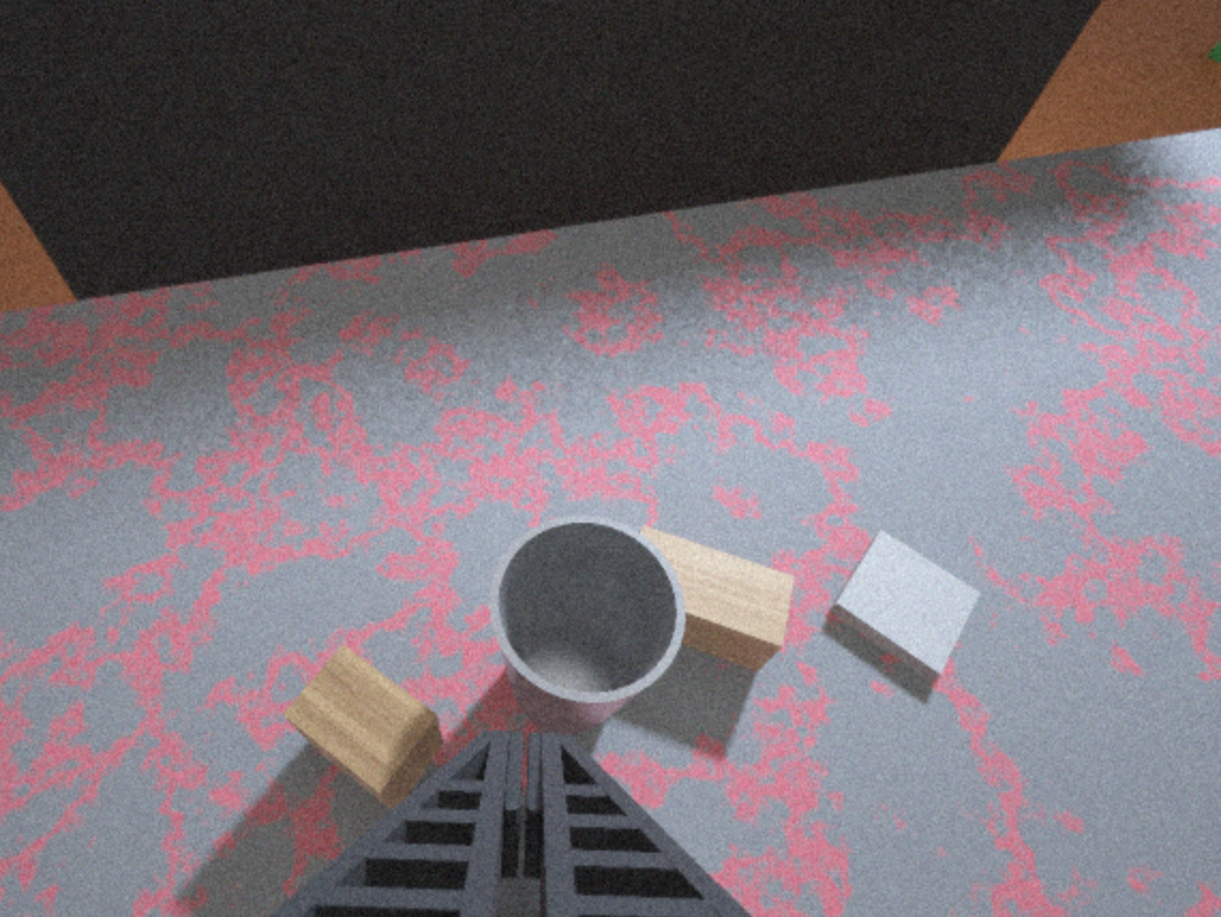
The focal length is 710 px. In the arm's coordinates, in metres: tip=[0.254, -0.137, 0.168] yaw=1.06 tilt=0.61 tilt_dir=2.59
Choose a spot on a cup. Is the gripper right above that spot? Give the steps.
Cup: at (583, 620)
Where the gripper would land, going straight down: (508, 846)
Offset right in the image ≈ 0.028 m
Offset up in the image ≈ 0.089 m
Image right, in the arm's axes = (cos(yaw), sin(yaw)) = (cos(1.06), sin(1.06)) = (0.489, 0.872)
Image up, in the arm's axes = (-sin(yaw), cos(yaw)) = (-0.872, 0.489)
Move = offset right × image right + offset up × image up = 0.028 × (0.489, 0.872) + 0.089 × (-0.872, 0.489) = (-0.064, 0.068) m
Target = tip + move = (0.254, -0.137) + (-0.064, 0.068) = (0.190, -0.069) m
Distance to move = √((-0.064)² + 0.068²) = 0.093 m
Lined up (within 0.02 m)? 0.093 ≥ 0.02, so no
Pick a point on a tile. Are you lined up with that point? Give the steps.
Tile: at (905, 605)
Where the gripper would land, going straight down: (508, 846)
Offset right in the image ≈ 0.179 m
Offset up in the image ≈ 0.107 m
Image right, in the arm's axes = (cos(yaw), sin(yaw)) = (cos(1.06), sin(1.06)) = (0.489, 0.872)
Image up, in the arm's axes = (-sin(yaw), cos(yaw)) = (-0.872, 0.489)
Move = offset right × image right + offset up × image up = 0.179 × (0.489, 0.872) + 0.107 × (-0.872, 0.489) = (-0.006, 0.208) m
Target = tip + move = (0.254, -0.137) + (-0.006, 0.208) = (0.248, 0.071) m
Distance to move = √((-0.006)² + 0.208²) = 0.208 m
Lined up (within 0.02 m)? 0.208 ≥ 0.02, so no
